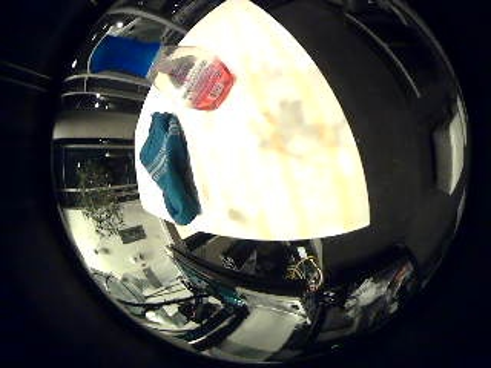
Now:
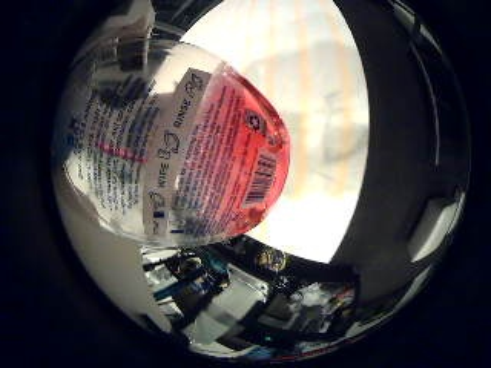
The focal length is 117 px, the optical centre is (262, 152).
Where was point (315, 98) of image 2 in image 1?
[256, 62]
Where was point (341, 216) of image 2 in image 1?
[339, 143]
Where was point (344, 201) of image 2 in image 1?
[329, 123]
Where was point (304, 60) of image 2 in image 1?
[242, 47]
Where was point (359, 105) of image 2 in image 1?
[291, 47]
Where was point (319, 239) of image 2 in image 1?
[335, 193]
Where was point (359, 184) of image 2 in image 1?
[332, 98]
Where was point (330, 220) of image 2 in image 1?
[329, 155]
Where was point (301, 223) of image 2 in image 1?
[298, 180]
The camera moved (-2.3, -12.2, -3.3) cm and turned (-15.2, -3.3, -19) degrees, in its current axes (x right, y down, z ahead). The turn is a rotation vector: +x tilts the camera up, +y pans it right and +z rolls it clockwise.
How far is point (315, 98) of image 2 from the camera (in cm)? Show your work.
Same point in image 1: (256, 62)
Lens distortion: too large to triangulate
Estimated depth ≈ 16.9 cm
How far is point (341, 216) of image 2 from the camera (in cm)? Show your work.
Same point in image 1: (339, 143)
Lens distortion: too large to triangulate
Estimated depth ≈ 16.0 cm
